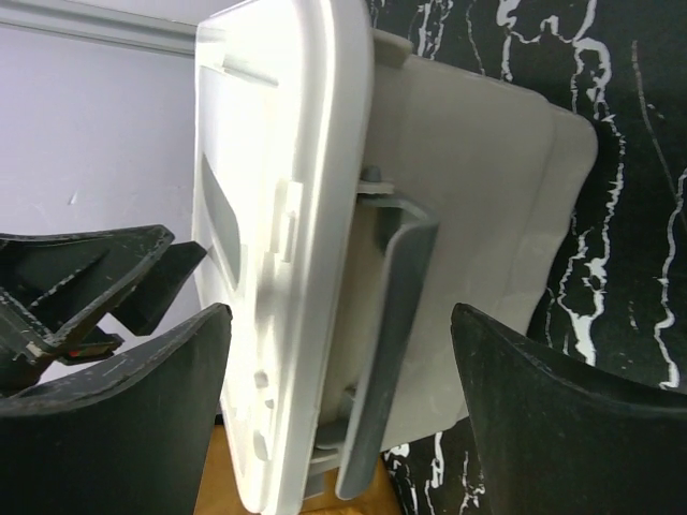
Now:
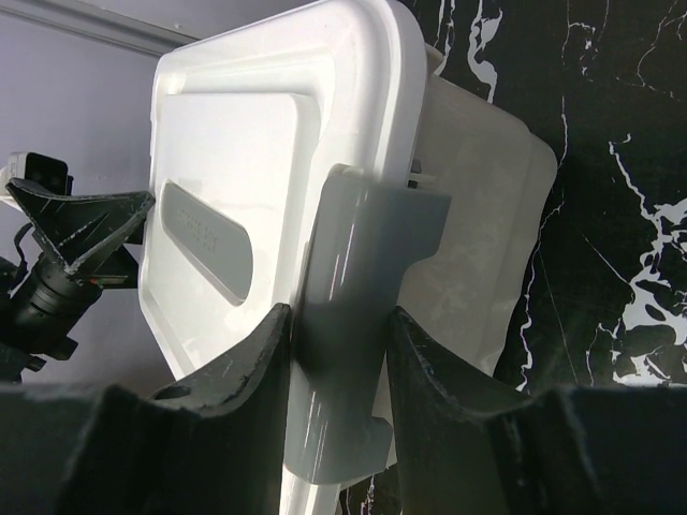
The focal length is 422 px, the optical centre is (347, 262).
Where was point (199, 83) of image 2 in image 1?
[220, 50]
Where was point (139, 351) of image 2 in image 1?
hidden
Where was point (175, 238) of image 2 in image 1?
[214, 232]
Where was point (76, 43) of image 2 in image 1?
[152, 59]
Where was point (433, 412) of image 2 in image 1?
on the gripper
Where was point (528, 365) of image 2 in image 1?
[672, 382]
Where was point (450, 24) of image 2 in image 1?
out of view
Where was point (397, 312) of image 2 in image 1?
moved
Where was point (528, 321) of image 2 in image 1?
[668, 317]
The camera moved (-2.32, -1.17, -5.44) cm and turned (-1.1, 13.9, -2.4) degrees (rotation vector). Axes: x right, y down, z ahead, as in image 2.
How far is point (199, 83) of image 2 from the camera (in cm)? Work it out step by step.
In image 1: (220, 50)
Lens distortion: small
With the camera's turn undone = (220, 50) rotated by (1.1, -13.9, 2.4) degrees = (106, 7)
Parallax in x = 106 - 199 = -93 px
Pixels from centre = 106 - 347 = -241 px
Depth = (focal length · move right - pixels from centre · move ahead) / parallax = (422 · (-2.32) - (-241) · (-5.44)) / (-93) = (-979.04 - 1311.04) / (-93) = -2290.08 / (-93) = 24.6 cm
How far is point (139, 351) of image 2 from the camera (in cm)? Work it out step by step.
In image 1: hidden, so can't triangulate
Depth by eye ≈ 57.3 cm
